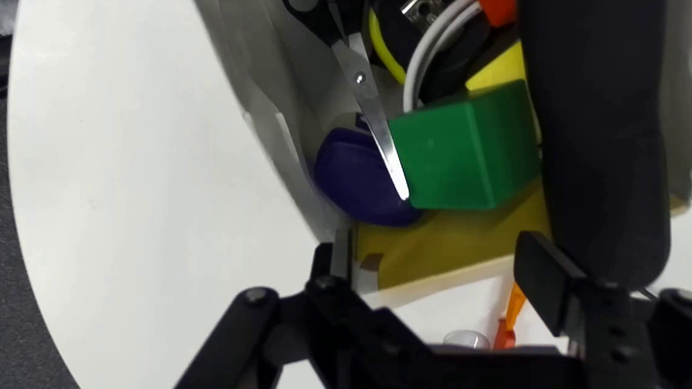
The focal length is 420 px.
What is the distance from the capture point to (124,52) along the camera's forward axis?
0.276m

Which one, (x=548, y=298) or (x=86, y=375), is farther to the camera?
(x=86, y=375)

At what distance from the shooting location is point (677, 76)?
181 millimetres

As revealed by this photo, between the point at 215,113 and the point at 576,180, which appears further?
the point at 215,113

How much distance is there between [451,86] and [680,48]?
102 millimetres

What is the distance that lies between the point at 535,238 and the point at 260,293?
0.316 ft

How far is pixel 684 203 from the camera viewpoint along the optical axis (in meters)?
0.199

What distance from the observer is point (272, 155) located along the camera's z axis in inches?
7.87

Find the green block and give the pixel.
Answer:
(447,156)

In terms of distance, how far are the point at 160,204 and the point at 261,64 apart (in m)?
0.169

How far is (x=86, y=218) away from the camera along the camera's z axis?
1.117 feet

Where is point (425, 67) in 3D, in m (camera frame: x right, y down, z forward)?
(0.043, -0.068, 0.224)

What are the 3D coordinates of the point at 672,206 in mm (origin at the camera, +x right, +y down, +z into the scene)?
(159, 6, 201)

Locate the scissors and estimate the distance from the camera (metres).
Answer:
[363, 85], 0.227 metres

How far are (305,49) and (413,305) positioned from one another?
0.757 feet

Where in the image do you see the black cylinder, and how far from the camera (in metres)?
(600,135), 0.166 metres

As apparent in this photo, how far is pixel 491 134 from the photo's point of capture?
0.185 meters

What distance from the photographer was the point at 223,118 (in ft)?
0.961

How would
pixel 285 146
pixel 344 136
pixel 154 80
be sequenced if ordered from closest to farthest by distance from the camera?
pixel 285 146
pixel 344 136
pixel 154 80

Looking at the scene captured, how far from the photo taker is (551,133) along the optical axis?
177mm
